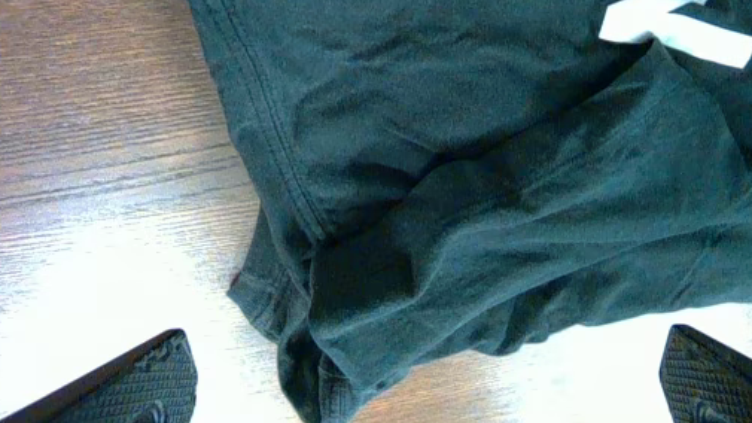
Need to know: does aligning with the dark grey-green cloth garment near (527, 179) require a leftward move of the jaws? no
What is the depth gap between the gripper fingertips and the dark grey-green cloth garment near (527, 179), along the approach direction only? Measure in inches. 4.7
